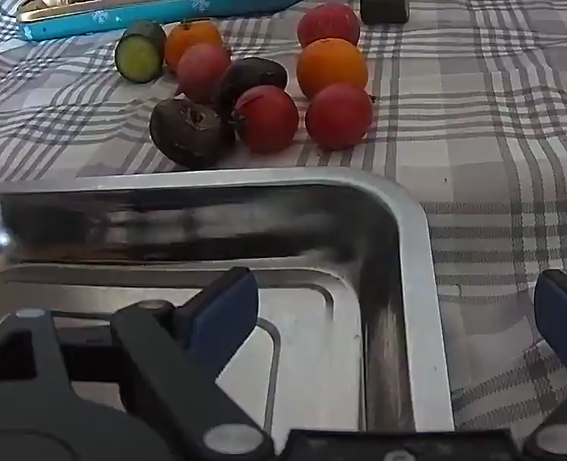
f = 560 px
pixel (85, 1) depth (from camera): 0.473 m
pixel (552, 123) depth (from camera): 0.276 m
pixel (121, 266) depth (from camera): 0.271 m
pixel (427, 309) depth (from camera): 0.182 m
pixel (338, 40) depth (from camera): 0.313 m
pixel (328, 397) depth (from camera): 0.202 m
